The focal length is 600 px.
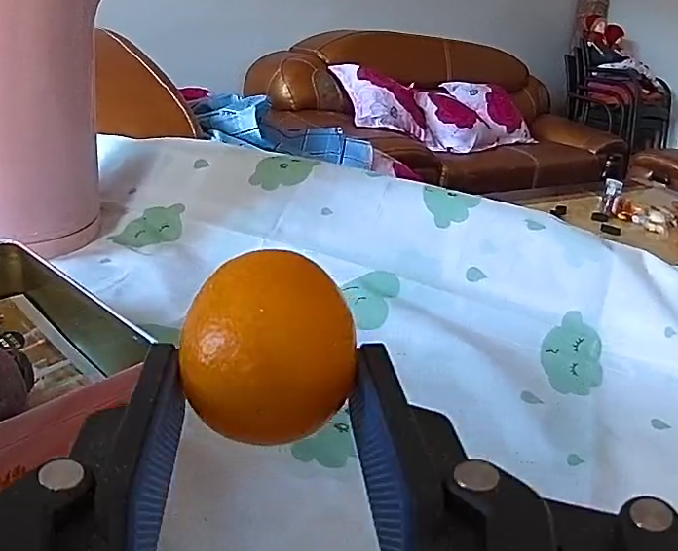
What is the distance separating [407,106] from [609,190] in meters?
1.030

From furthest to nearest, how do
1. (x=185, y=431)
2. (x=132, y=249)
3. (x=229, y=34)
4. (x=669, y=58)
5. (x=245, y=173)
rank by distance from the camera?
(x=669, y=58), (x=229, y=34), (x=245, y=173), (x=132, y=249), (x=185, y=431)

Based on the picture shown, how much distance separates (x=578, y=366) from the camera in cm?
35.6

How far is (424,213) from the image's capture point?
16.90 inches

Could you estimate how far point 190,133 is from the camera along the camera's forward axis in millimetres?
1285

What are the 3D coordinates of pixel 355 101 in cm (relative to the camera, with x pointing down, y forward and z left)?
(-73.4, 247.3, -7.7)

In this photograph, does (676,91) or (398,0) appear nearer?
(398,0)

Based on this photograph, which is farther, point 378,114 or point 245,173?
point 378,114

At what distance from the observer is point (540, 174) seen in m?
2.746

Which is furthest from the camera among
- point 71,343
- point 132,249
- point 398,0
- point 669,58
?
point 669,58

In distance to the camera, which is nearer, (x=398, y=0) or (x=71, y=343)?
(x=71, y=343)

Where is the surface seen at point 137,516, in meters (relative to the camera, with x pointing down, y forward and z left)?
(0.035, 0.077, 0.027)

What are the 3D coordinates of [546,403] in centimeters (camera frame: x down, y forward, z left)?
(7.3, 31.5, -11.6)

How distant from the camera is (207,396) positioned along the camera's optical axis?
0.352ft

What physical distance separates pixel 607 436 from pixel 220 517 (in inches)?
8.04

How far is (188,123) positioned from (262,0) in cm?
165.0

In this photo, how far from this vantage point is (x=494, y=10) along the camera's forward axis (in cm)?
354.9

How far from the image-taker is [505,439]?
0.288 metres

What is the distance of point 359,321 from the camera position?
375 mm

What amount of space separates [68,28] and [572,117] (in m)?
4.086

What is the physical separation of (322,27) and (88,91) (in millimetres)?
2740

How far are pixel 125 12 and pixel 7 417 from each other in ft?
8.305

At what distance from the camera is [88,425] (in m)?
0.093
